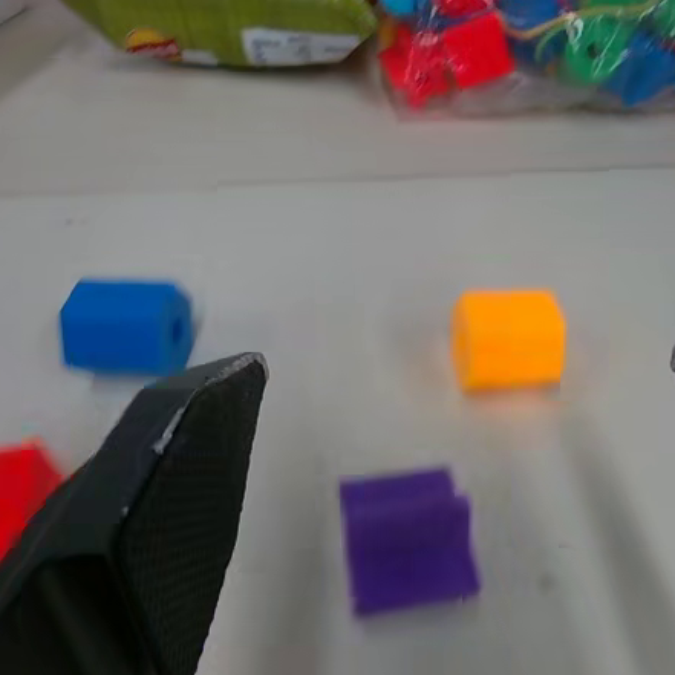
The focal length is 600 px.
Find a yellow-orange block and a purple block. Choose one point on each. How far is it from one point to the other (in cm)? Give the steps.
Yellow-orange block: pixel (508, 339), depth ≈ 18.2 cm
Purple block: pixel (409, 538), depth ≈ 14.3 cm
Offset across the image ≈ 5.5 cm
Depth offset = 18.2 - 14.3 = 3.9 cm
Straight-line distance = √(offset across the image² + depth offset²) = √(5.5² + 3.9²) = 6.7 cm
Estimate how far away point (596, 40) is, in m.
0.329
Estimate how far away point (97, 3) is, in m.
0.344
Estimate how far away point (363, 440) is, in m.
0.171
